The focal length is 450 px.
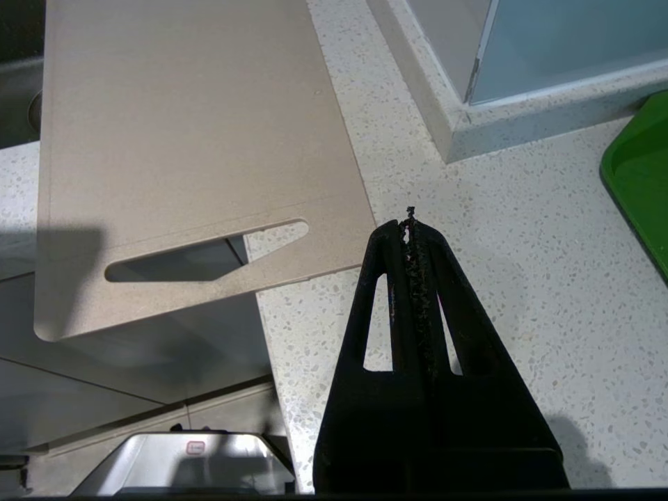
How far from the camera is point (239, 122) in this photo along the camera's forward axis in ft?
1.23

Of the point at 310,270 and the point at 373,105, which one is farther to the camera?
the point at 373,105

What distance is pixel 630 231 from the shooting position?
0.32 meters

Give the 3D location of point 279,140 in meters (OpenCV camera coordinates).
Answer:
(-0.045, -0.089, 0.365)

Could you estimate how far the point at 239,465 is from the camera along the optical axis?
84.6cm

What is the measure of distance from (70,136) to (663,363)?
18.59 inches

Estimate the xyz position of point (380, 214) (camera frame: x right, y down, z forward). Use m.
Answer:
(0.034, -0.026, 0.333)

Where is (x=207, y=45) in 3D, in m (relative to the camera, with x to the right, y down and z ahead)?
(-0.116, -0.187, 0.416)

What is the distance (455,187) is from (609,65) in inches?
5.95

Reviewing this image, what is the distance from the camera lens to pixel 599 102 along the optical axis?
1.114 feet

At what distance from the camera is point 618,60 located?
33.0cm

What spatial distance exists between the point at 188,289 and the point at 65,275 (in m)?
0.09

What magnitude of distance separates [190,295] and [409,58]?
25.1 centimetres

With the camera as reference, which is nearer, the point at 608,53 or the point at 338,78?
the point at 608,53

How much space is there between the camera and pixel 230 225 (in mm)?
333

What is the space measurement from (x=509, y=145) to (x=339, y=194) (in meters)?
0.14

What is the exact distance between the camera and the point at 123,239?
0.33 metres

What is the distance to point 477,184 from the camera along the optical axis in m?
0.34

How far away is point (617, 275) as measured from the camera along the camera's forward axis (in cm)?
30.6

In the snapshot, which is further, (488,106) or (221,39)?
(221,39)
